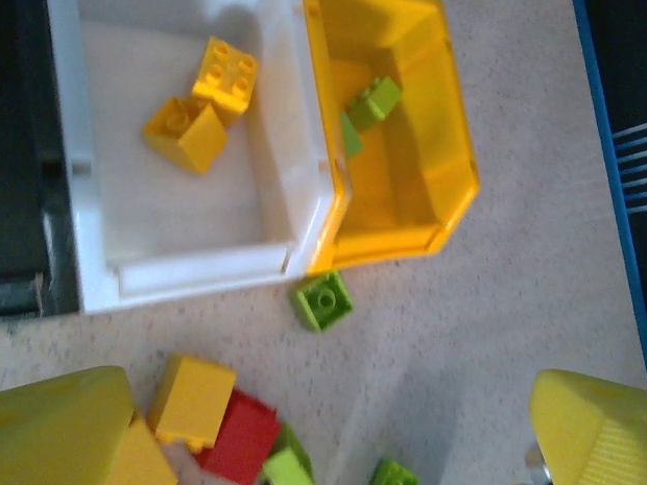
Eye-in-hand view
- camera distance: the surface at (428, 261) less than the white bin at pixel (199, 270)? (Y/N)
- N
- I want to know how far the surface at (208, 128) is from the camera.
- 0.239 m
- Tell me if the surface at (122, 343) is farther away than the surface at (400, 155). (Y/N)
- N
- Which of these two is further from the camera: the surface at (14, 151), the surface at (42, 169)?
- The surface at (14, 151)
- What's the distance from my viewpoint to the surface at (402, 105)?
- 0.321 m
